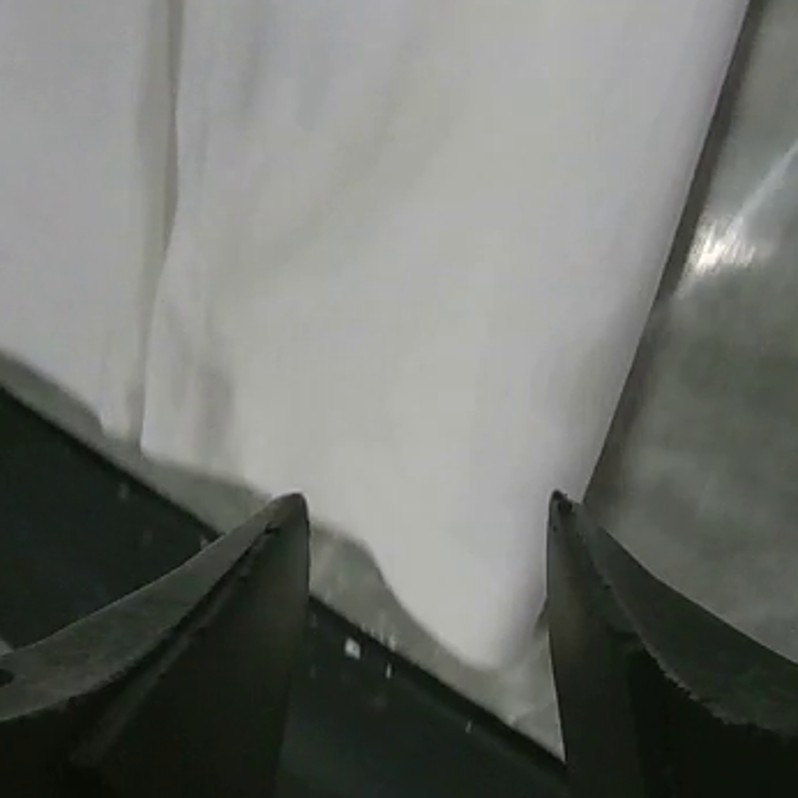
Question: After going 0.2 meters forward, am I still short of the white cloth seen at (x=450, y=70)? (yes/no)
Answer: no

